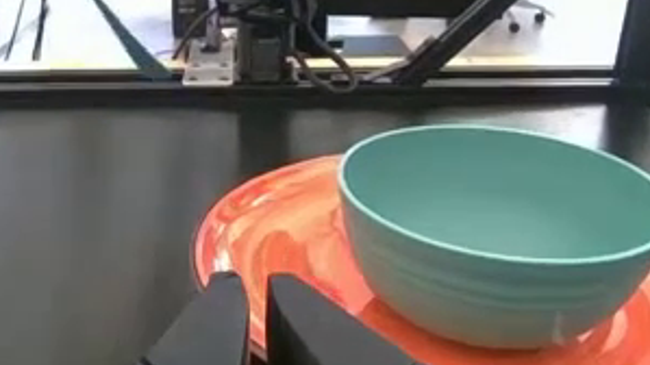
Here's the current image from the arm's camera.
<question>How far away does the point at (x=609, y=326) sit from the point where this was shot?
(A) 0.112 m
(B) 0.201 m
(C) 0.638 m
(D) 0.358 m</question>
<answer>D</answer>
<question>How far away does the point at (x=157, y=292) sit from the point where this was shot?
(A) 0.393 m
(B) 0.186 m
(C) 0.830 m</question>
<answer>A</answer>
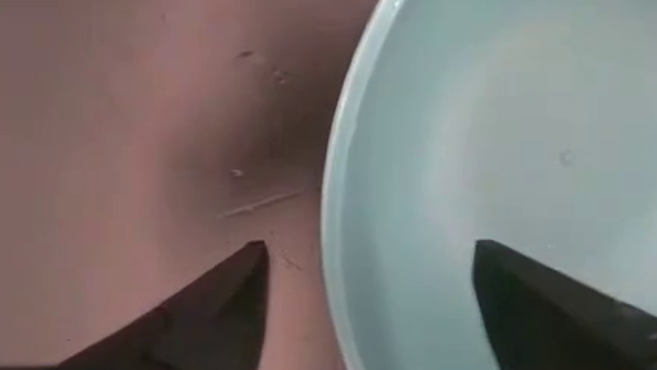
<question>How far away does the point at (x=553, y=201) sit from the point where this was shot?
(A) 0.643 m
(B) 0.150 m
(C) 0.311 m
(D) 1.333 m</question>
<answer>B</answer>
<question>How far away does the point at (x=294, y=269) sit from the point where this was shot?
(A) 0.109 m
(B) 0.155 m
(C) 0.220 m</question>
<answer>B</answer>
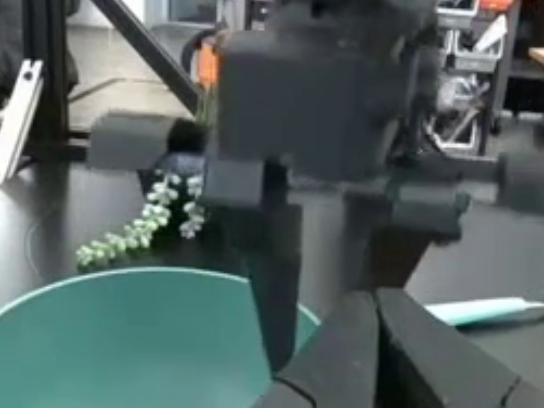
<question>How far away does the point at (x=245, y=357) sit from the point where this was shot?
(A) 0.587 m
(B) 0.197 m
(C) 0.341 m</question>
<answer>C</answer>
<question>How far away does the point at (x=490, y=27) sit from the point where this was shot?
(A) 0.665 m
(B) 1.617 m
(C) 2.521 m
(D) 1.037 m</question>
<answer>C</answer>
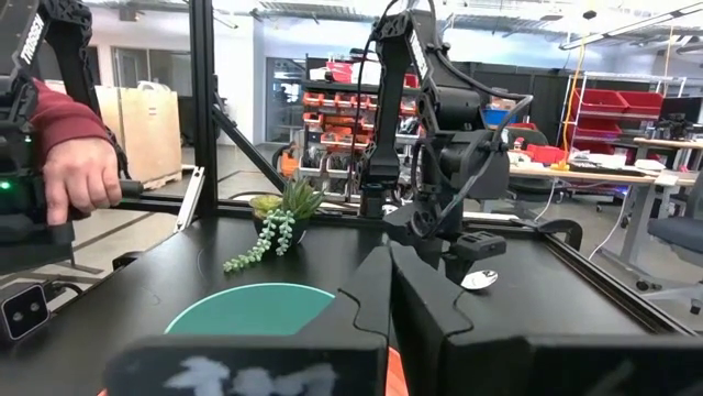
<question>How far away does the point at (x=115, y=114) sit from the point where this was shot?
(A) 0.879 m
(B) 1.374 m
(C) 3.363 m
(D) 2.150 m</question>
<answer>C</answer>
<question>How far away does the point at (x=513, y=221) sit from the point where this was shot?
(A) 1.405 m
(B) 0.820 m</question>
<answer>B</answer>
